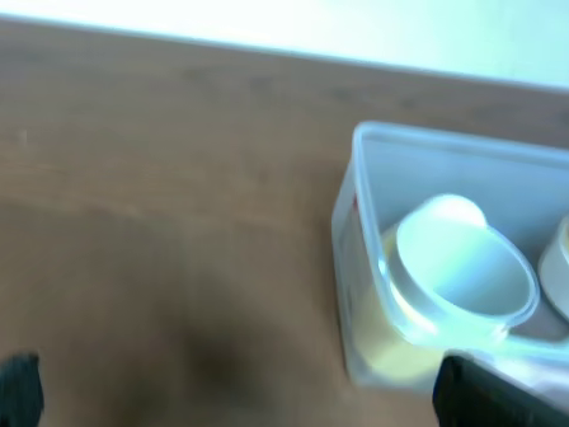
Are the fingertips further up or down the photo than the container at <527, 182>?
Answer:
down
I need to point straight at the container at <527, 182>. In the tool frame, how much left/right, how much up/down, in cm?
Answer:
24.9 cm right and 4.1 cm down
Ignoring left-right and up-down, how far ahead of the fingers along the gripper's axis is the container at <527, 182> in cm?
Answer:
25.8 cm
